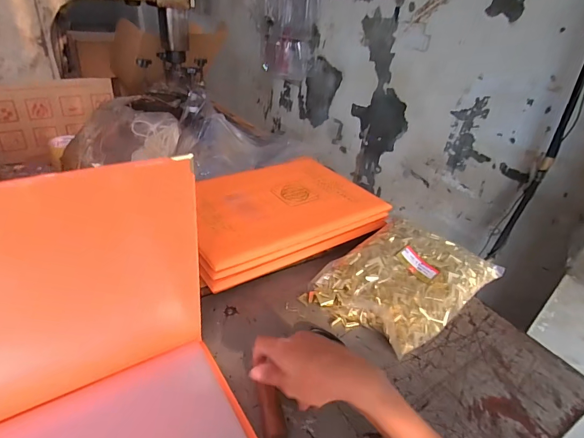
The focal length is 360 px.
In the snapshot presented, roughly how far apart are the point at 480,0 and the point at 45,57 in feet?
3.34

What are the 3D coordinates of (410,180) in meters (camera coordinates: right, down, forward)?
(0.405, -0.133, 1.236)

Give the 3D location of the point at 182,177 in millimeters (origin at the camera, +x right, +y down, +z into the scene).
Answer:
(-90, -35, 292)

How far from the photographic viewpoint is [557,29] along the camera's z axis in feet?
2.58

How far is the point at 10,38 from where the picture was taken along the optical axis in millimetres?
655

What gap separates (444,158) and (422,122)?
138mm

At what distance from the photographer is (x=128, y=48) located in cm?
95.6

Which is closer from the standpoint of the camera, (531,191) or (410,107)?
(531,191)

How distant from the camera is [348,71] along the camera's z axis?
1.40 metres

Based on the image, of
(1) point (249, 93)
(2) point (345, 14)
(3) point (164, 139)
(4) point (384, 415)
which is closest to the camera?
(4) point (384, 415)

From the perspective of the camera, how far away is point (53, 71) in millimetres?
719

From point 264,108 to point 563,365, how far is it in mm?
1863

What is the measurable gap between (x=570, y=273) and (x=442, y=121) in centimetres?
57.4

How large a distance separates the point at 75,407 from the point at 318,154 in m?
1.43

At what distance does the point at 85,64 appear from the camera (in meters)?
1.04

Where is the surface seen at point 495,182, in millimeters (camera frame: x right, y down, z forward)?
(542, -98, 973)

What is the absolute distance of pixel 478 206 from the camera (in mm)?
1029

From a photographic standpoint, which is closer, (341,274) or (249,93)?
(341,274)

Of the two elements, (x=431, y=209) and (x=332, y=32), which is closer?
(x=431, y=209)

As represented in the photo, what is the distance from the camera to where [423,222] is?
1223mm

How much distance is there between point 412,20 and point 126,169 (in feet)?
3.68

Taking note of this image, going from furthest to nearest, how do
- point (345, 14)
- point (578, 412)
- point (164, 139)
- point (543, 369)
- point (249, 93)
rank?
point (249, 93), point (345, 14), point (164, 139), point (543, 369), point (578, 412)

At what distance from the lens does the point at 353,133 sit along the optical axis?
1452 mm
